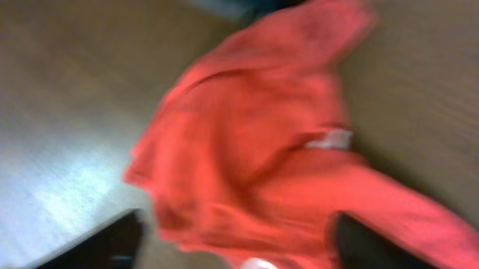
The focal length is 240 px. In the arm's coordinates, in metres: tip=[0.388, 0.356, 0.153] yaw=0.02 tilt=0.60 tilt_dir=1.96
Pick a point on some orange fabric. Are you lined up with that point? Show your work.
Orange fabric: at (251, 191)
Where the gripper would land if lowered vertically: (270, 191)
Offset right in the picture ≈ -0.016 m
Offset up in the picture ≈ -0.001 m
Picture right, in the arm's axes = (cos(yaw), sin(yaw)) = (cos(0.02), sin(0.02)) = (1.000, 0.020)
Picture up, in the arm's axes = (-sin(yaw), cos(yaw)) = (-0.020, 1.000)
Move = offset right × picture right + offset up × picture up = -0.016 × (1.000, 0.020) + (-0.001) × (-0.020, 1.000) = (-0.016, -0.001) m
Target = tip + move = (0.388, 0.356) + (-0.016, -0.001) = (0.372, 0.355) m
Distance to move = √((-0.016)² + (-0.001)²) = 0.016 m
Lined up (within 0.02 m)? 0.016 < 0.02, so yes
